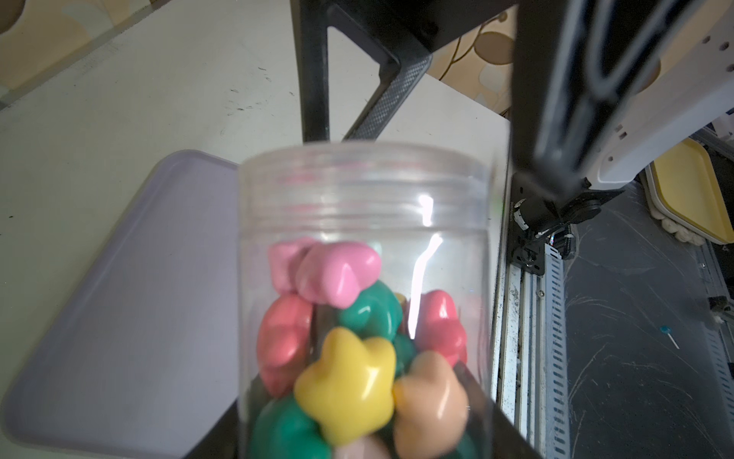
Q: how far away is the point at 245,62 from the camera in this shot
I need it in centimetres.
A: Close to 44.9 cm.
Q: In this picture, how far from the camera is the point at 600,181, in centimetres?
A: Depth: 33.9 cm.
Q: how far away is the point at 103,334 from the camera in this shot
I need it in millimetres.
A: 259 mm.
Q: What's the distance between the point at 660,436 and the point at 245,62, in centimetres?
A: That's roughly 87.3 cm.
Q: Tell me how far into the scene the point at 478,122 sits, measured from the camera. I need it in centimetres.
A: The camera is 56.6 cm from the point at 478,122.
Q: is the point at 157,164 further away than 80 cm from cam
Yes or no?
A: No
